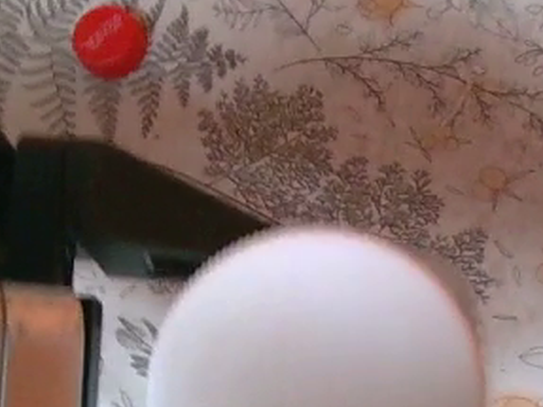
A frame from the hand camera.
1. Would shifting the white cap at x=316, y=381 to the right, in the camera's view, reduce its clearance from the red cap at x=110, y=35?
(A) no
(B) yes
(A) no
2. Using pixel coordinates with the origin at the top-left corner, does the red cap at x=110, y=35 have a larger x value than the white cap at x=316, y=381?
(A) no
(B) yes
(A) no
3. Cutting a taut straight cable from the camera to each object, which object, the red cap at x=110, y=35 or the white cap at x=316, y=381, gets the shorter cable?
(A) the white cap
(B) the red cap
(A) the white cap
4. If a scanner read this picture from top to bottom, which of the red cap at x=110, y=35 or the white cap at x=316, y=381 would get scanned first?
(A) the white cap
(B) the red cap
(B) the red cap
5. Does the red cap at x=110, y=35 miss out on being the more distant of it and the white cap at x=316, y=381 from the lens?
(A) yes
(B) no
(B) no
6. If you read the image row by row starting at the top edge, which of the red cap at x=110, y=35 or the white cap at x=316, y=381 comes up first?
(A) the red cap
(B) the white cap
(A) the red cap
